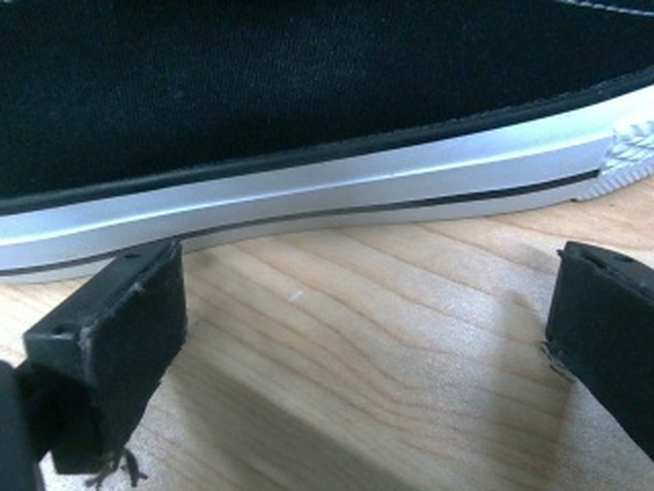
So how far away from us is the sneaker seen at (299, 123) in this picture?
8.3 centimetres
Distance to the desk seen at (350, 297) exceeds distance to the spot at pixel (5, 74) by how much?
3.3 centimetres
the depth at the spot at pixel (387, 393)?
9.5 centimetres
